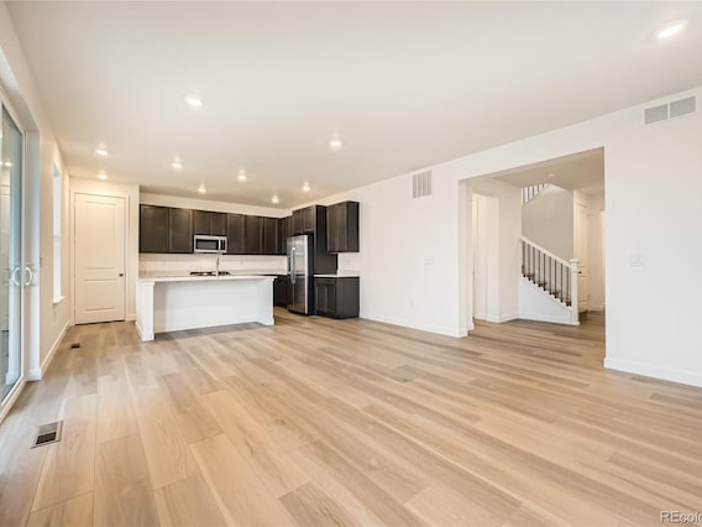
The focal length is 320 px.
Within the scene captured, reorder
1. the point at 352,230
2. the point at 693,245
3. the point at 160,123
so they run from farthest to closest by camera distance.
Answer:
1. the point at 352,230
2. the point at 160,123
3. the point at 693,245

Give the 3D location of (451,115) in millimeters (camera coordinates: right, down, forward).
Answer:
(1025, -1508, 3301)

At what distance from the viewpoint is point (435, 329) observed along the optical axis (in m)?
5.07

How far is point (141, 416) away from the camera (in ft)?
7.37

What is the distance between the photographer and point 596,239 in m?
7.78

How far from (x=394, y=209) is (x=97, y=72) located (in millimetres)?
4350

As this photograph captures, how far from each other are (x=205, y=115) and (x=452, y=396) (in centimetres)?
353

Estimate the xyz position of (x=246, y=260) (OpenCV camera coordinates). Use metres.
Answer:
(-2.73, -0.08, 8.32)

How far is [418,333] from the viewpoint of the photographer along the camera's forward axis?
5.01 metres

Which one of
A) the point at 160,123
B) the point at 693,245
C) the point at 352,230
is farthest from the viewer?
the point at 352,230

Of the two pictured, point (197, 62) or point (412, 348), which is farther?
point (412, 348)

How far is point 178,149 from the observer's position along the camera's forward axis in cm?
419

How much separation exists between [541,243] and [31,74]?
8.78 metres

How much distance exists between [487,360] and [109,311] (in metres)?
6.45

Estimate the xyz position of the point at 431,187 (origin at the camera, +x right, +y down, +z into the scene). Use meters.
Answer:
(1.28, -1.20, 5.12)

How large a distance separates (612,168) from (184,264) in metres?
7.74

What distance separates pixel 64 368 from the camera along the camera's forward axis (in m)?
3.27

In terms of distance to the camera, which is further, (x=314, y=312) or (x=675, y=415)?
(x=314, y=312)

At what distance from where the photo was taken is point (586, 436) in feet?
6.67

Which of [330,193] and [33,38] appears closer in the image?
[33,38]

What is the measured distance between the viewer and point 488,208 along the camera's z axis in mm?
6262

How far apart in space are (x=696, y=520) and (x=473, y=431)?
0.97m

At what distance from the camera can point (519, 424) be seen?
2.17 meters
